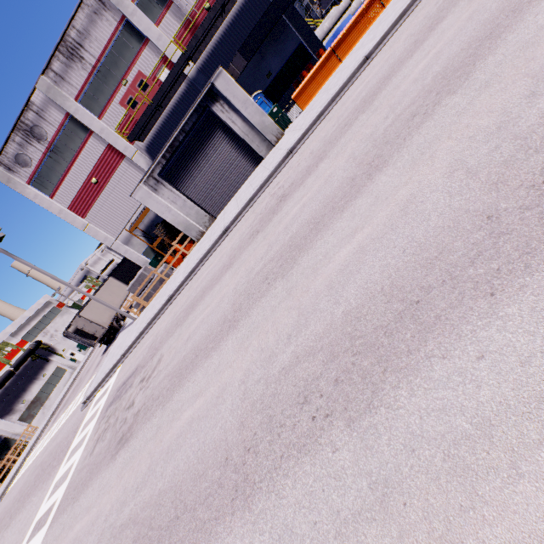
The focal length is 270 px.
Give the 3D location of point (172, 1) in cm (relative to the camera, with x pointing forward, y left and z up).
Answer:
(1912, 696, 1904)

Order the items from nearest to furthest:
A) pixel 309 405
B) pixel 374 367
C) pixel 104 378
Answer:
pixel 374 367, pixel 309 405, pixel 104 378

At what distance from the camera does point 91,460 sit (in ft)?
32.1

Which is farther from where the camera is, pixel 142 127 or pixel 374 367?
pixel 142 127

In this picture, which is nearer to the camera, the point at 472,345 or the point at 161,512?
the point at 472,345

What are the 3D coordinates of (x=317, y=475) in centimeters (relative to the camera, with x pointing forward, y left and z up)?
(301, -50, -225)

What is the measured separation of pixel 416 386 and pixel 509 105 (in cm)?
429

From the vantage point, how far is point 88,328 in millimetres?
24672

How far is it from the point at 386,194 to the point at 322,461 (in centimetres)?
442

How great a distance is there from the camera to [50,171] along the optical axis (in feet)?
74.0

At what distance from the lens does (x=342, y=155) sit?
7.97m

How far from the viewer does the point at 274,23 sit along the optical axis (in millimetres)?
19672

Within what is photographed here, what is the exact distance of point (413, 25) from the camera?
32.8 feet

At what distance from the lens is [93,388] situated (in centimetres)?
1709

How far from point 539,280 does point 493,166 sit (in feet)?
6.26

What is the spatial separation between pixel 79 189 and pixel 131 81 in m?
9.84

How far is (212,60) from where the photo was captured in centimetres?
2112

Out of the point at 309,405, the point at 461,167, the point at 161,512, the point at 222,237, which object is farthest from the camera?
the point at 222,237

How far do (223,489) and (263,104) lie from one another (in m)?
23.8

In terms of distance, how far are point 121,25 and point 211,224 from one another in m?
15.9

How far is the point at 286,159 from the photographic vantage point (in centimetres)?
1312

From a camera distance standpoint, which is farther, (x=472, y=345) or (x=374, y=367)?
(x=374, y=367)

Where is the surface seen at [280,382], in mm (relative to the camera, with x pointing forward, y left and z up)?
(4355, -143, -1763)
